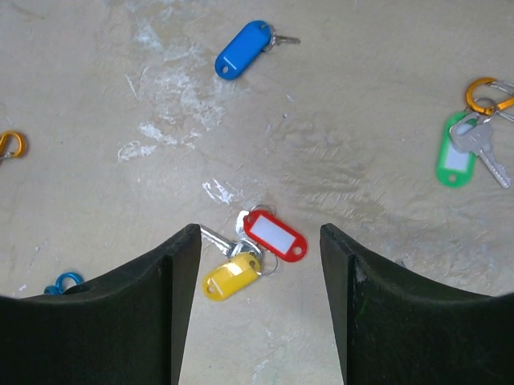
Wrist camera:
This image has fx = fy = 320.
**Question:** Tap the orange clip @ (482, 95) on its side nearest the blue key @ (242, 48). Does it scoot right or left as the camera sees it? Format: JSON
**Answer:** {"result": "right"}

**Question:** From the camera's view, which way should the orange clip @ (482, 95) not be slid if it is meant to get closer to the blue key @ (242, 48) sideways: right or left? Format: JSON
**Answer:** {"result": "right"}

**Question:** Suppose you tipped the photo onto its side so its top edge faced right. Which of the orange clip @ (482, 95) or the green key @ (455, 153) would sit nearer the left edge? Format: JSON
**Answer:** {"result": "the green key"}

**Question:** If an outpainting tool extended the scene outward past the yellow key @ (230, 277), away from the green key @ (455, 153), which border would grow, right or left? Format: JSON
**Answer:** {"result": "left"}

